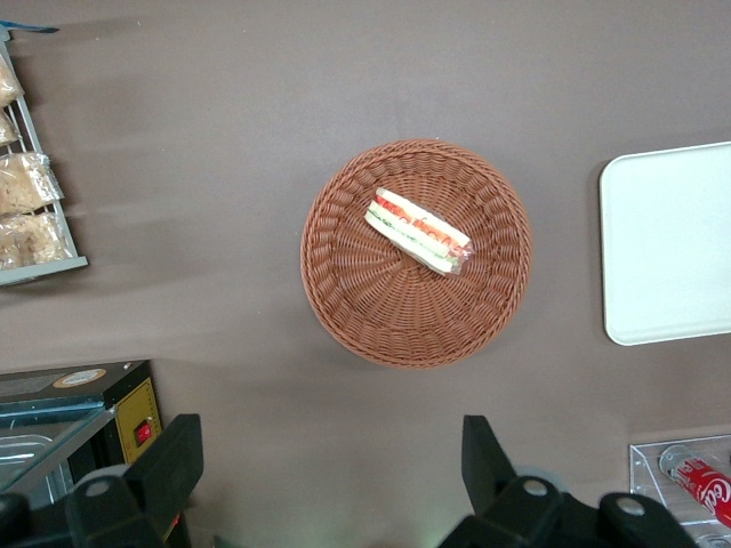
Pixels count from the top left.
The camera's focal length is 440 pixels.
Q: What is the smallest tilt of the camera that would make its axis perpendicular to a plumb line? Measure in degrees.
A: 81
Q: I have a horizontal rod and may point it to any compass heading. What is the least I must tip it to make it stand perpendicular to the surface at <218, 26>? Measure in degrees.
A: 90
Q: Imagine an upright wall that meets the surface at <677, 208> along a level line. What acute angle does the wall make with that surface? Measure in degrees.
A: 90
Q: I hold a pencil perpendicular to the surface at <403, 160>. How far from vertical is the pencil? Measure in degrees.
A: 62
